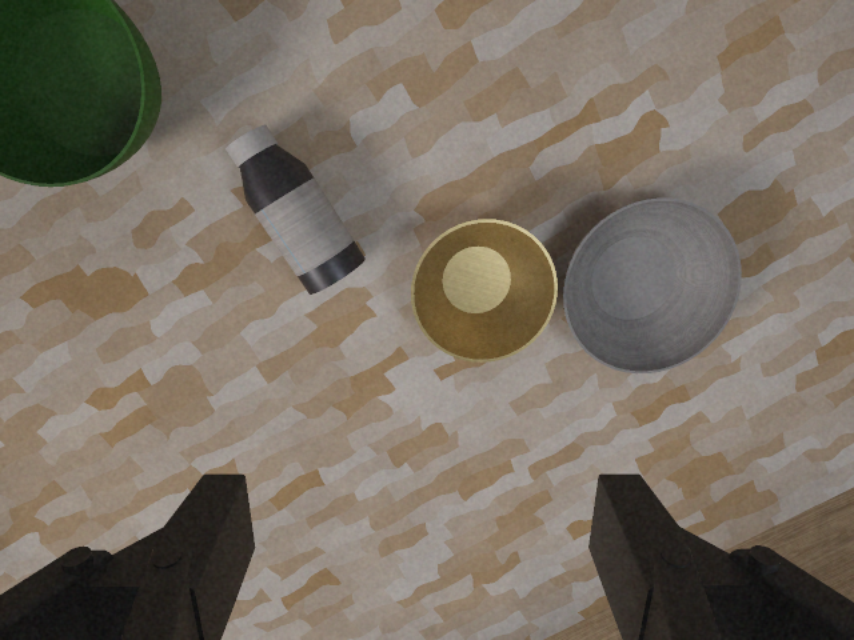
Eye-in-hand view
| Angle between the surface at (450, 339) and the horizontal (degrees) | 63 |
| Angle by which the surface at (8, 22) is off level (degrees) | 72 |
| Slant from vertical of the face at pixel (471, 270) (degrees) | 90 |
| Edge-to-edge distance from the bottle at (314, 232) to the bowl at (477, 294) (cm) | 3.7 |
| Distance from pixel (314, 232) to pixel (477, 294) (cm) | 12.6 |
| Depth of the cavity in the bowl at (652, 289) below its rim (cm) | 3.3 |
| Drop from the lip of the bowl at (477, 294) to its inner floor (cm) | 3.8 |
